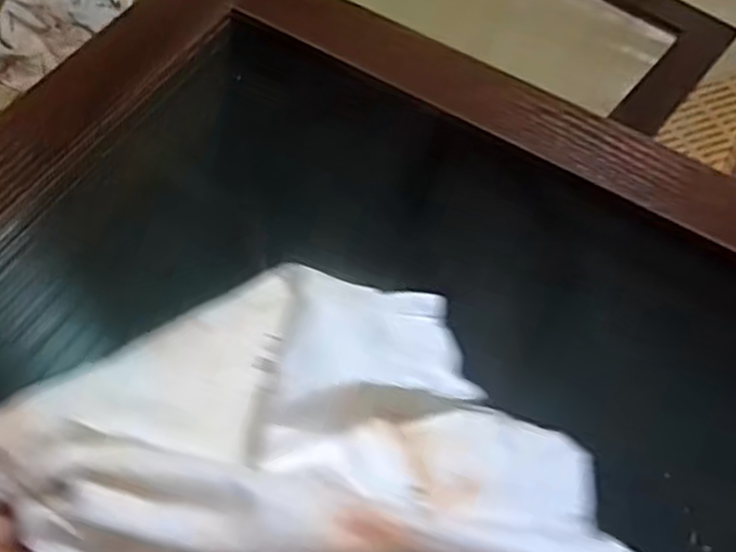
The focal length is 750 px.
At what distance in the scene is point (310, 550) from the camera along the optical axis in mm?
217

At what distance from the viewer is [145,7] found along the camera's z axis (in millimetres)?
388

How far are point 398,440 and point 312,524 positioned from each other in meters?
0.07

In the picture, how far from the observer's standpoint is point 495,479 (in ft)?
0.92

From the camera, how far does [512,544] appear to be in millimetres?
233

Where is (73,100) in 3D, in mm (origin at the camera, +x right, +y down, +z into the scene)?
(-145, -86, 346)

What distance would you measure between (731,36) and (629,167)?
655 millimetres

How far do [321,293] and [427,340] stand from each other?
0.05 meters

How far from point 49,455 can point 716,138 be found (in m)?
0.79

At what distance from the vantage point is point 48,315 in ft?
1.25

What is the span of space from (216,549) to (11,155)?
0.21m

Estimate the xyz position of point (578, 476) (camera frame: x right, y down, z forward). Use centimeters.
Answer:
(7.5, 7.4, 29.2)

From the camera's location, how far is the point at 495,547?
9.05 inches

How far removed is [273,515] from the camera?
0.707 feet

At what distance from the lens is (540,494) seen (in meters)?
0.28

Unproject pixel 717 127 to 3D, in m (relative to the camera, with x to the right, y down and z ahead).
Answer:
(0.350, -0.152, 0.849)

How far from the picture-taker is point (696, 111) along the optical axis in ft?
2.81
